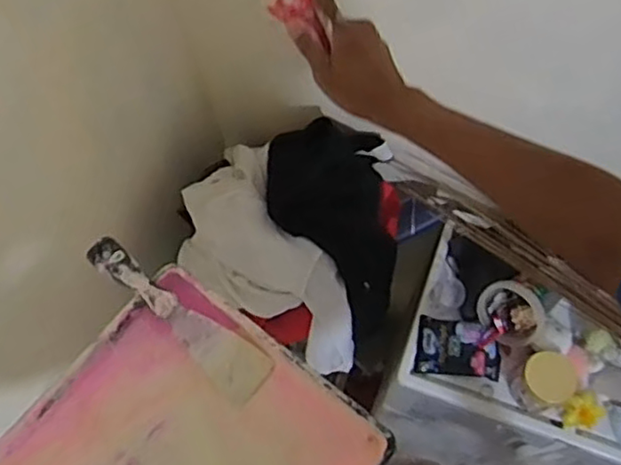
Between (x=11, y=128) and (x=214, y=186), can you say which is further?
(x=214, y=186)

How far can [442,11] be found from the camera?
3.075 ft

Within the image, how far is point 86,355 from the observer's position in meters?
0.63

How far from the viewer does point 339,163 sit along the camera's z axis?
1292mm

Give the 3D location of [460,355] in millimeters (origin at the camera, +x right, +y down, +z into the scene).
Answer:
(285, 233, 1249)

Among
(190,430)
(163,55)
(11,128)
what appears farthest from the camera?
(163,55)

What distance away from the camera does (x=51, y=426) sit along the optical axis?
61.1 centimetres

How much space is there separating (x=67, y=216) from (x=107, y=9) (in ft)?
1.15

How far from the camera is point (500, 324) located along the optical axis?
1.25 m

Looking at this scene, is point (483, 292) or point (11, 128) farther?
point (483, 292)

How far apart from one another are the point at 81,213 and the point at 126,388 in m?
0.59

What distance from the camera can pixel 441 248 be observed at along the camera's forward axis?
1.35 metres

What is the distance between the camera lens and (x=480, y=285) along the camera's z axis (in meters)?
1.27

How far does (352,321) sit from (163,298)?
0.79 meters

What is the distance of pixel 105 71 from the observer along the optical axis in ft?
3.47

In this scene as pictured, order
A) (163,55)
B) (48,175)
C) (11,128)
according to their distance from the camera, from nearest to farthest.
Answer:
(11,128)
(48,175)
(163,55)

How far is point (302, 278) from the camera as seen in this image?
46.95 inches

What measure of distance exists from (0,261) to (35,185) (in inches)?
5.14

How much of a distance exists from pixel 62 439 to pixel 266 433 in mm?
191

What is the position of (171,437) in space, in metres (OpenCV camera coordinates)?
(-0.129, 0.189, 0.609)

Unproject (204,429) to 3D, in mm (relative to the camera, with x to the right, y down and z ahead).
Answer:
(-97, 181, 605)

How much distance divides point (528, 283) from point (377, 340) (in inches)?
41.53

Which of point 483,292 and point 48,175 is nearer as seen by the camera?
point 48,175
